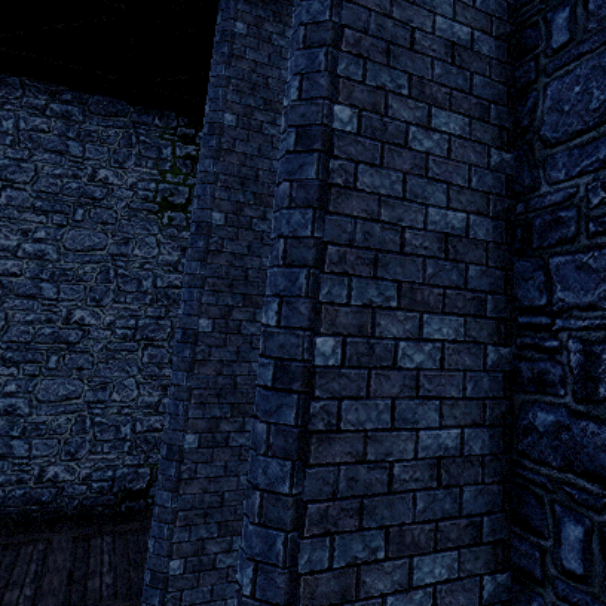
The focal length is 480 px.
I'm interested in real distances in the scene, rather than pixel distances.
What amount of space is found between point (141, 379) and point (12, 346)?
2854 mm

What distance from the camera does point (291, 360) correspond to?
116 inches

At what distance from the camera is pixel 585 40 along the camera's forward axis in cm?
294

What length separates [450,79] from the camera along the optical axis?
331 centimetres

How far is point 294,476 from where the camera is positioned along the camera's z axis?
2.91 metres

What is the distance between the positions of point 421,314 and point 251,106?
5100 millimetres

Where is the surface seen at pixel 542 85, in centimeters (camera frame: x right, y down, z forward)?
(182, -165, 328)

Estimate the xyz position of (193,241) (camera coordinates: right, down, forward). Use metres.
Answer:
(-1.53, -0.92, 6.83)

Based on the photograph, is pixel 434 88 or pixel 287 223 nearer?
pixel 287 223

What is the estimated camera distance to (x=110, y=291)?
12.1 metres

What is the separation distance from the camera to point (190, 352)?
673 centimetres

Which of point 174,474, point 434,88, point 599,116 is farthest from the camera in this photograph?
point 174,474

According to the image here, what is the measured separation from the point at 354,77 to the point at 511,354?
229 centimetres

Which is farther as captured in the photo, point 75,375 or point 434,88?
point 75,375

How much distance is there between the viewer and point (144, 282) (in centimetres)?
1237

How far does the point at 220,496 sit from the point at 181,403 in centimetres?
135

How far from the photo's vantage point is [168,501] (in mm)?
6693

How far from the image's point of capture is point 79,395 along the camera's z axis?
1191 cm

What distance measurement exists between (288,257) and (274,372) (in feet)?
2.30

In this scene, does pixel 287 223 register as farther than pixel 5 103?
No

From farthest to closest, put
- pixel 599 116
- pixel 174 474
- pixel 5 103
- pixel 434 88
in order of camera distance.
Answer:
pixel 5 103, pixel 174 474, pixel 434 88, pixel 599 116

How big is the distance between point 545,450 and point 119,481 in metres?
11.2

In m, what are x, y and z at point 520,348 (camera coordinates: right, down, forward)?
(1.59, 0.31, 3.42)
